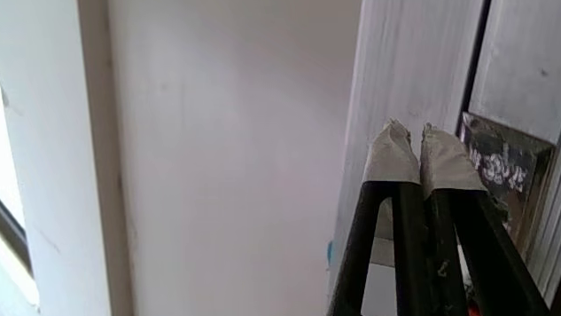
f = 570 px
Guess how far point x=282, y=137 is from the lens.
508mm.

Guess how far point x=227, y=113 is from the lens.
562mm.

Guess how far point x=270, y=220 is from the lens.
558mm.

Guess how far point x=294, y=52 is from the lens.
468mm.

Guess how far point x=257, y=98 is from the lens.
521mm.

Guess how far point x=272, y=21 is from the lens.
476mm.

